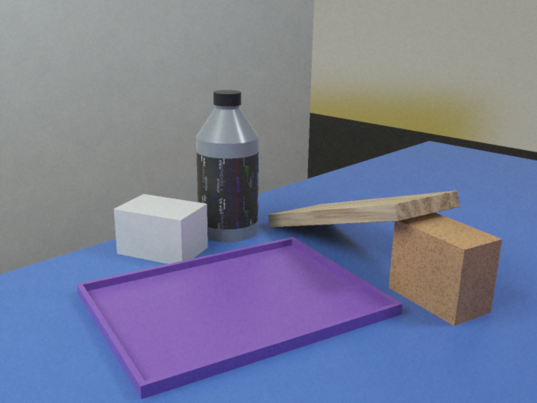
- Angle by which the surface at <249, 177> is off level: 90°
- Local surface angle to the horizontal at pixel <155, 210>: 0°
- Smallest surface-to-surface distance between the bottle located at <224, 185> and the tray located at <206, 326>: 38 mm
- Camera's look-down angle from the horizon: 19°
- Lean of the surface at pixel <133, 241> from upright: 0°
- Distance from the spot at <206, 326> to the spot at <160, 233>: 141 mm
